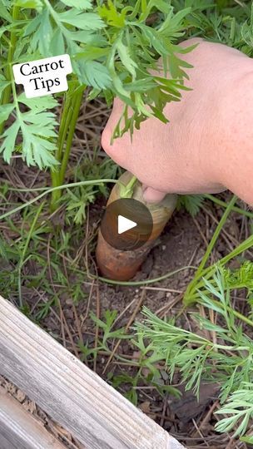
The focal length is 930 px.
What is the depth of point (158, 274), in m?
0.78
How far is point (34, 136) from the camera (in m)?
0.57
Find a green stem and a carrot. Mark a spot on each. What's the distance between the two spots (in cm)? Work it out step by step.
Green stem: pixel (66, 131), depth: about 71.3 cm
Carrot: pixel (135, 257), depth: about 75.2 cm
Offset in the image plane: about 11.1 cm
Depth offset = 75.2 - 71.3 = 3.9 cm
Straight-line distance = sqrt(offset in the image plane^2 + depth offset^2) = sqrt(11.1^2 + 3.9^2) = 11.8 cm
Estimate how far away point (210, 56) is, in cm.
58.9
